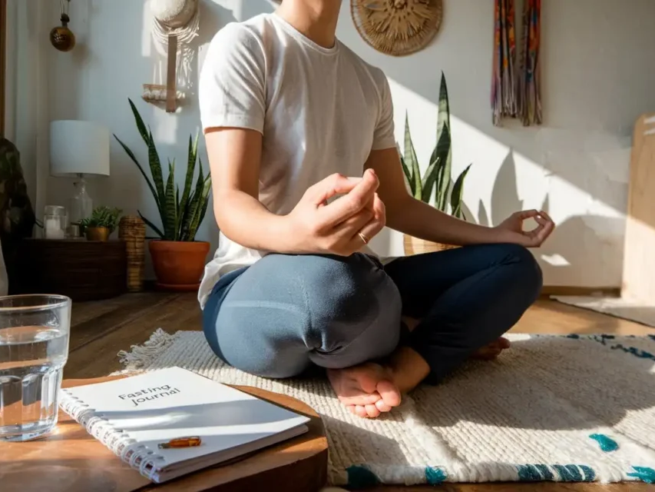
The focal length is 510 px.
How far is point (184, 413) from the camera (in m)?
0.493
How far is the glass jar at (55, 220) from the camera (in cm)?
213.1
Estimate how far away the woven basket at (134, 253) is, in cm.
235.9
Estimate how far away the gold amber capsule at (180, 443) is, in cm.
43.1
